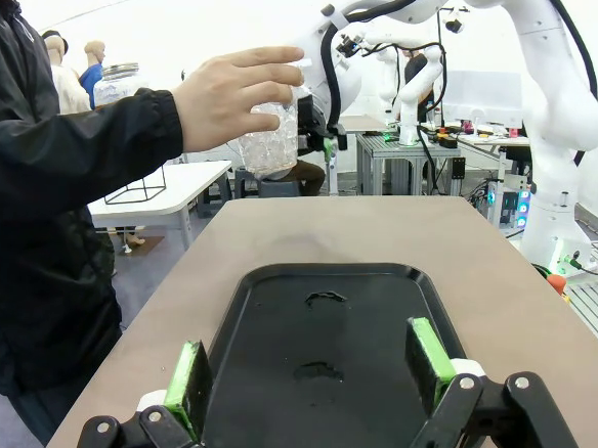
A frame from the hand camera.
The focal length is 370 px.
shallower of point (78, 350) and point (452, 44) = point (78, 350)
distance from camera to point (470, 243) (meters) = 0.62
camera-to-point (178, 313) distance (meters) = 0.46
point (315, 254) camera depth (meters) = 0.61
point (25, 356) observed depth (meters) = 0.40
